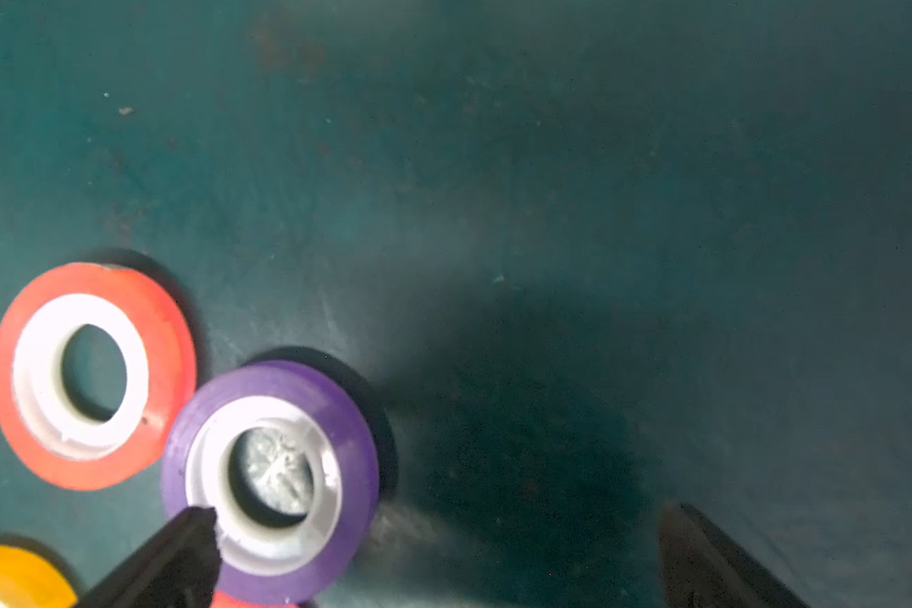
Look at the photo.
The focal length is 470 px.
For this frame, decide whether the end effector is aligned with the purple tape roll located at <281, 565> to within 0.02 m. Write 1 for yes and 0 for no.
0

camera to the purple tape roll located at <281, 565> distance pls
roughly 0.109 m

